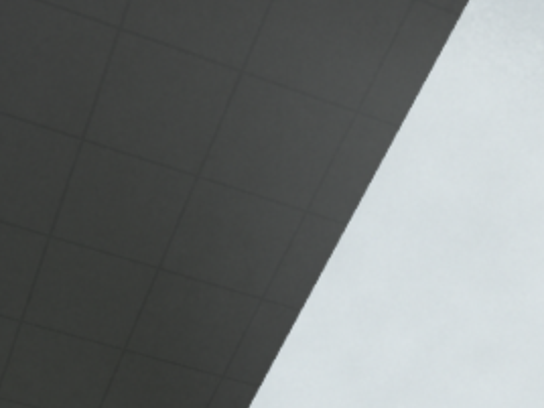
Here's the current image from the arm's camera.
The range from the camera to the spot at column 443, row 1 is 25.7 centimeters.
The estimated depth of the spot at column 252, row 110 from the camera is 27.0 centimeters.
In the real scene, the spot at column 443, row 1 and the spot at column 388, row 165 are separated by 5.7 centimeters, point to point.
A straight line from the spot at column 429, row 266 to the spot at column 252, row 110 would be 9.0 centimeters long.
